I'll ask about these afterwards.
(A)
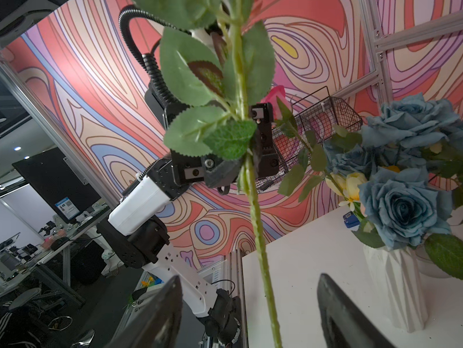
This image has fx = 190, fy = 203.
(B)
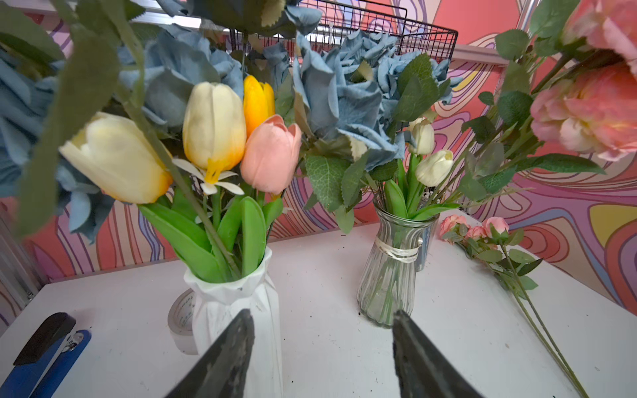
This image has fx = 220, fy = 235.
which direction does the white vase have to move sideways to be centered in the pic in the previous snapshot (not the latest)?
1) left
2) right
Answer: 1
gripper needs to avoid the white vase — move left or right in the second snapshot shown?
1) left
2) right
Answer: 2
